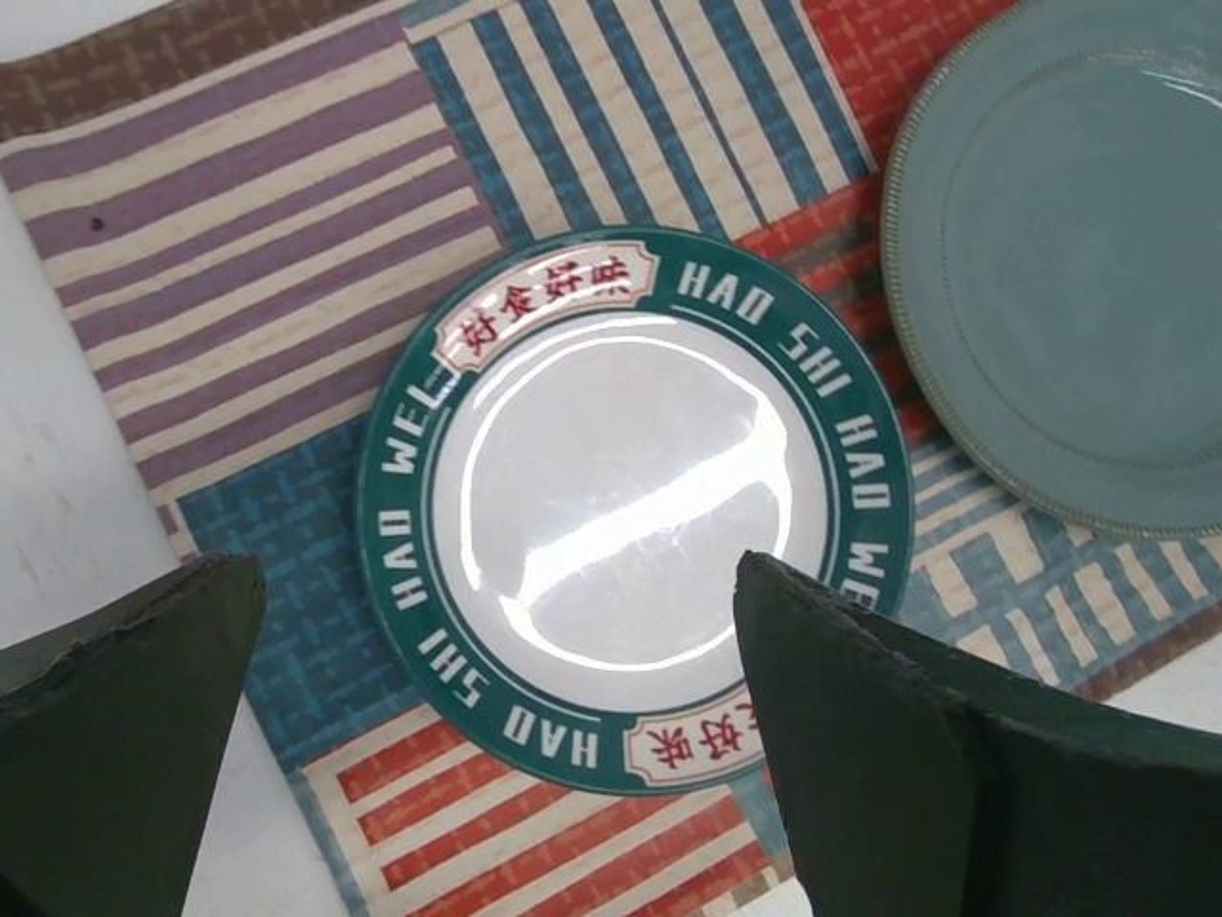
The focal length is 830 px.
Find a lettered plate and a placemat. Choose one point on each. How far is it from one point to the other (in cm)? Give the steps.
Lettered plate: pixel (638, 428), depth ≈ 31.0 cm
Placemat: pixel (272, 161), depth ≈ 31.0 cm
Offset in the image plane ≈ 17.0 cm
Depth offset = 31.0 − 31.0 = 0.0 cm
Straight-line distance = √(offset in the image plane² + depth offset²) = √(17.0² + 0.0²) = 17.0 cm
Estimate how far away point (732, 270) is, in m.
0.30
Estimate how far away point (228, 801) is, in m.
0.29
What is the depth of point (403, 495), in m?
0.29
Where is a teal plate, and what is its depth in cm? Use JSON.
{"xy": [1093, 195], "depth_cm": 33.0}
